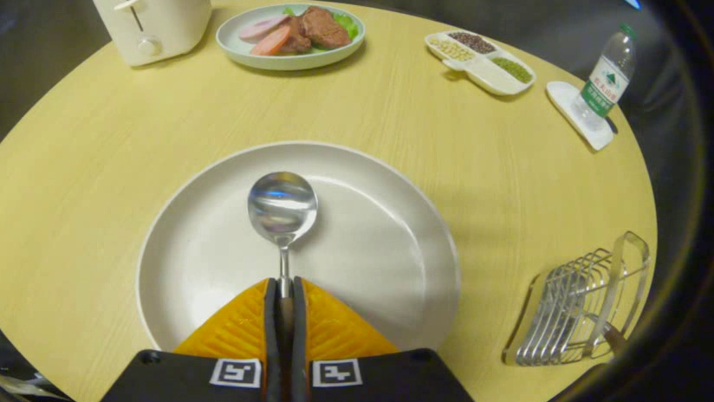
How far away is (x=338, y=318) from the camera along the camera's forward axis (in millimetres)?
112

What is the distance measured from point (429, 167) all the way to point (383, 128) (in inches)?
2.55

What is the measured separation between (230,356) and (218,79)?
0.346m

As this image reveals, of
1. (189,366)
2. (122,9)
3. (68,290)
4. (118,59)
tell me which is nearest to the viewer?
(189,366)

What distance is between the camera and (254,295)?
124 millimetres

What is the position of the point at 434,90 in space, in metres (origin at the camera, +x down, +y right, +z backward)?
(-0.151, 0.103, -0.321)

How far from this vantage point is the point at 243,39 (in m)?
0.333

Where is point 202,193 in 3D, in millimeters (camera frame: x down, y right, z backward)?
(-5, -113, -187)

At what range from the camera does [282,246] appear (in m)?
0.172

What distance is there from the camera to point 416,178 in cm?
25.2

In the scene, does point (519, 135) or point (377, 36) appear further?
point (377, 36)

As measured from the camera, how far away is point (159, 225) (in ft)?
0.518

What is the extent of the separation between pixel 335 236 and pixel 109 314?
0.201m

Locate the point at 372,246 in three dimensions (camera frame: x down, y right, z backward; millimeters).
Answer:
(37, 12, -203)

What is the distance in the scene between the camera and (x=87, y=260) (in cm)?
16.1

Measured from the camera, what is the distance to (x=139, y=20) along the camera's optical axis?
0.213 meters

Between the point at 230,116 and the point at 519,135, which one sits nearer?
the point at 230,116

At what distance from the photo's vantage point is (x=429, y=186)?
249 mm

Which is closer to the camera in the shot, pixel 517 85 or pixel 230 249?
pixel 230 249

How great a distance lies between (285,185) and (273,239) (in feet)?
0.142

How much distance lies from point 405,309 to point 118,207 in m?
0.262

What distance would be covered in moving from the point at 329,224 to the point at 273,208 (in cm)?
4.7

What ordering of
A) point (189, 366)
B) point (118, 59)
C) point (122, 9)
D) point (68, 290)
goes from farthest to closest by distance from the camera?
1. point (118, 59)
2. point (122, 9)
3. point (68, 290)
4. point (189, 366)
